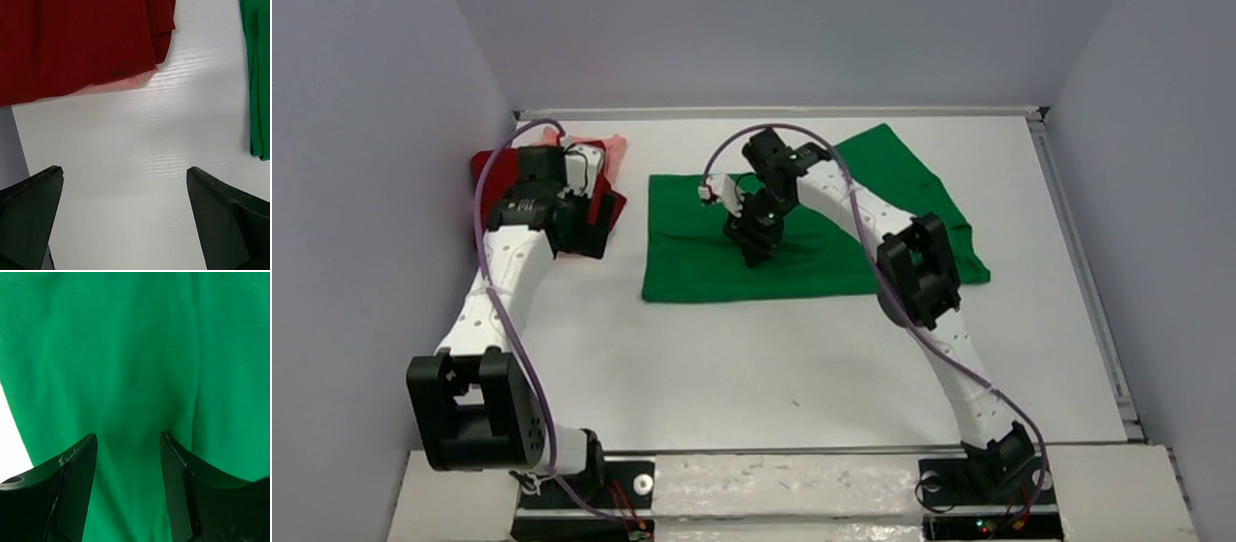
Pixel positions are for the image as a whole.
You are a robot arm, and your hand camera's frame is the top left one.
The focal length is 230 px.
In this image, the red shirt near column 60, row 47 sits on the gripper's left.
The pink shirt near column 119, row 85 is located 0.13 metres from the end effector's fingertips.
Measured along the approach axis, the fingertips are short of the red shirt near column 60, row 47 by 0.13 metres.
